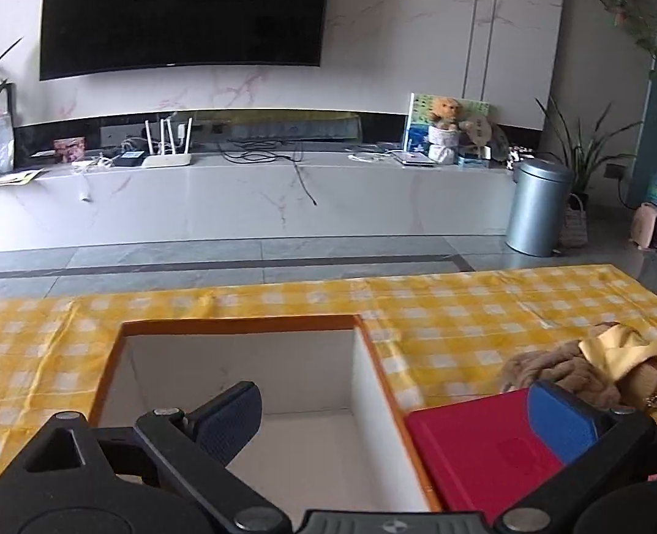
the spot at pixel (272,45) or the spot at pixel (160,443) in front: the spot at pixel (160,443)
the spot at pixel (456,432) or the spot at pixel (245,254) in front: the spot at pixel (456,432)
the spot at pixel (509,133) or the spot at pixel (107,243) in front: the spot at pixel (107,243)
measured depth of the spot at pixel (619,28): 1.88m
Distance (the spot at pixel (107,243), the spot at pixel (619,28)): 2.74m
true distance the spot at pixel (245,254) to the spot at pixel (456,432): 1.49m
